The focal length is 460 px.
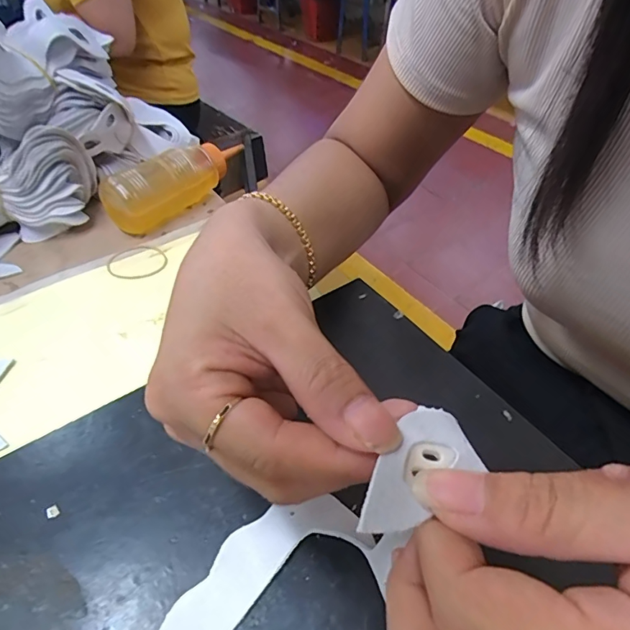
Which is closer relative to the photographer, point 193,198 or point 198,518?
point 198,518

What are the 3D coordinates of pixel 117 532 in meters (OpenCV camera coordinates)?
(-0.089, 0.098, 0.206)

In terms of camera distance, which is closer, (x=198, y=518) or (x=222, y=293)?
(x=222, y=293)

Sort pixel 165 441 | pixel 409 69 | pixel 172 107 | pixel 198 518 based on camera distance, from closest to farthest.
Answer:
pixel 198 518, pixel 165 441, pixel 409 69, pixel 172 107

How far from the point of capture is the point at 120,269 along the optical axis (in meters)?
0.368

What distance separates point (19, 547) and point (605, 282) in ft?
0.978

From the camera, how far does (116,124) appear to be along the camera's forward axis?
413mm

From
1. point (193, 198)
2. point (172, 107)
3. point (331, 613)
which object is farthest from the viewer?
point (172, 107)

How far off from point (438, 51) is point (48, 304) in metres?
0.316

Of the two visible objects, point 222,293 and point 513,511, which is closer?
point 513,511

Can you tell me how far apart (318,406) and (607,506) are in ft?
0.242

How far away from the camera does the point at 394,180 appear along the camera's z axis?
0.345 meters

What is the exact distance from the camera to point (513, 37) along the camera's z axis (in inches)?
8.93

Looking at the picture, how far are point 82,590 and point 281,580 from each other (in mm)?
83

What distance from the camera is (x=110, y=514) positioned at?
21.2 cm

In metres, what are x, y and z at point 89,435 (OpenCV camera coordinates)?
(-0.118, 0.063, 0.240)

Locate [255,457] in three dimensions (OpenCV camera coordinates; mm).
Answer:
(-17, 42, 135)

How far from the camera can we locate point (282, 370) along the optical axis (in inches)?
5.81

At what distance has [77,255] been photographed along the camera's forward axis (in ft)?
1.256

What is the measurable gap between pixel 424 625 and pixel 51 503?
0.182 meters

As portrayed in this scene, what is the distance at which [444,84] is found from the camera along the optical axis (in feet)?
0.885

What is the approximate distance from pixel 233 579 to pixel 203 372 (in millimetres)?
100

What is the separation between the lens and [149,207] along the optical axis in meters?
0.387
